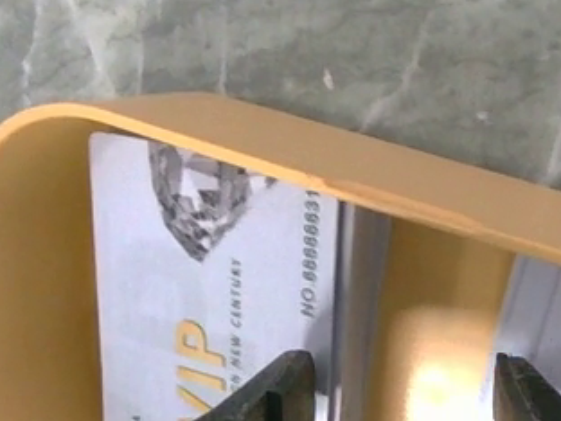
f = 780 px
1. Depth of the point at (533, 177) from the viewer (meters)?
I'd say 0.147m.
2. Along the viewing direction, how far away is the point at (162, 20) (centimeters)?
18.8cm, roughly.
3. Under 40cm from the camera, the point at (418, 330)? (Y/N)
Y.
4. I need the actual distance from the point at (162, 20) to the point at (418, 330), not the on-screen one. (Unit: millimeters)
That's roughly 90mm.
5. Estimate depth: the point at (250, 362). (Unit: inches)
I'd estimate 6.3in.
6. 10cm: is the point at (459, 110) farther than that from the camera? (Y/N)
Y.
